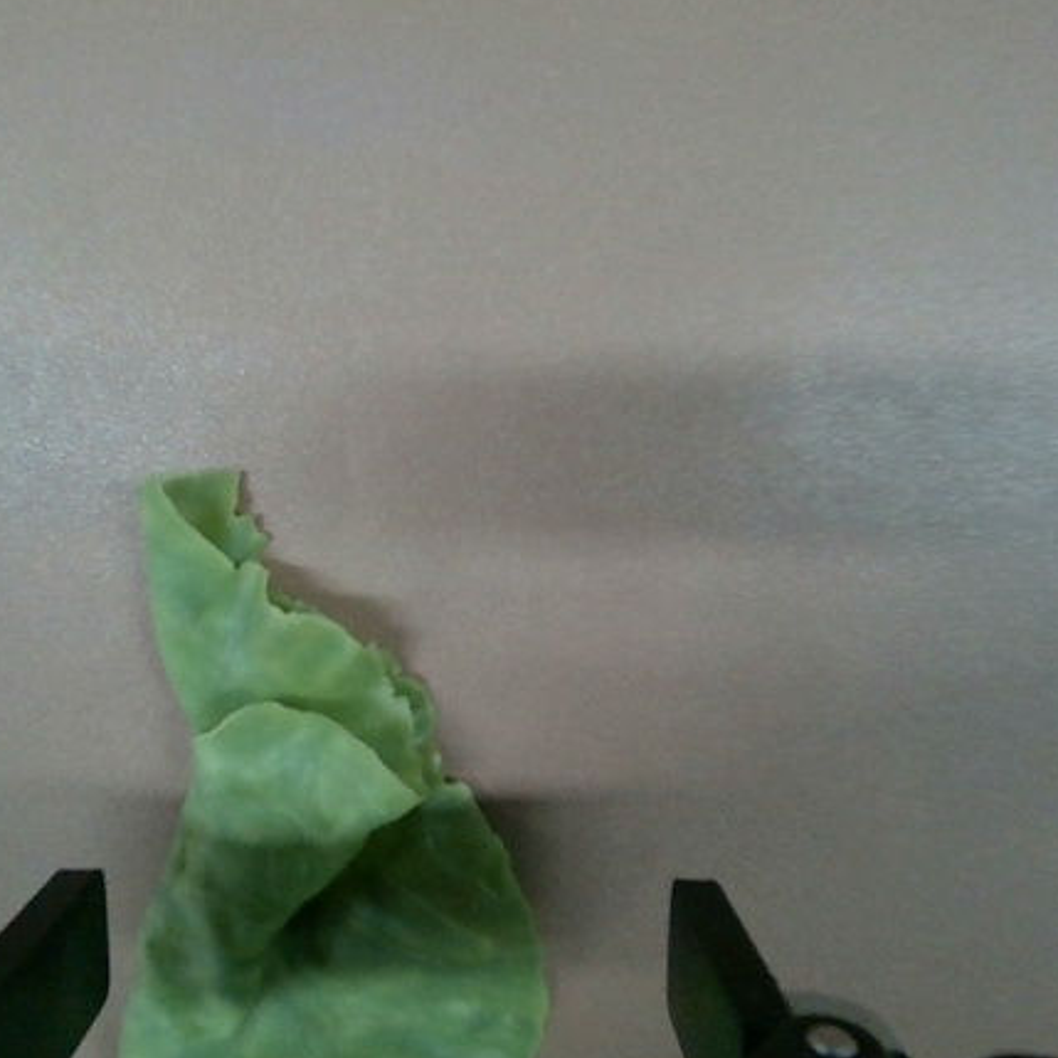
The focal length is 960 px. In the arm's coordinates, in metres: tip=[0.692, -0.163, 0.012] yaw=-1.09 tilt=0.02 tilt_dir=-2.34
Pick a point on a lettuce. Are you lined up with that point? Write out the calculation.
Lettuce: pixel (339, 985)
Where the gripper would land: (389, 924)
Offset right in the image ≈ -0.010 m
Offset up in the image ≈ -0.012 m
Image right, in the arm's axes = (cos(yaw), sin(yaw)) = (cos(-1.09), sin(-1.09)) = (0.462, -0.887)
Image up, in the arm's axes = (-sin(yaw), cos(yaw)) = (0.887, 0.462)
Move = offset right × image right + offset up × image up = -0.010 × (0.462, -0.887) + (-0.012) × (0.887, 0.462) = (-0.015, 0.003) m
Goal = tip + move = (0.692, -0.163) + (-0.015, 0.003) = (0.677, -0.160) m
Distance to move = √((-0.015)² + 0.003²) = 0.015 m
Lined up (within 0.02 m)? 0.015 < 0.02, so yes
